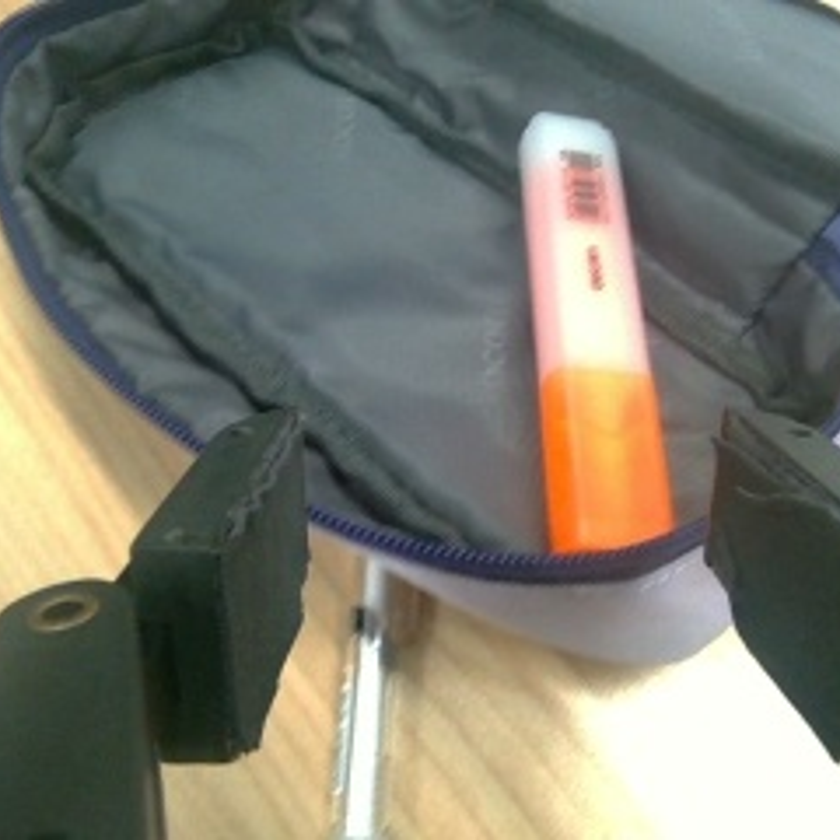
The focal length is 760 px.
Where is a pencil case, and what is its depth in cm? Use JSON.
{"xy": [250, 148], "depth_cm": 21.9}
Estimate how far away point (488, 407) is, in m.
0.182
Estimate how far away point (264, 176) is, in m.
0.215
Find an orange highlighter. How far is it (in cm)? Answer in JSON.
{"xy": [596, 386], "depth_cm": 16.5}
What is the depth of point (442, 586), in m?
0.134
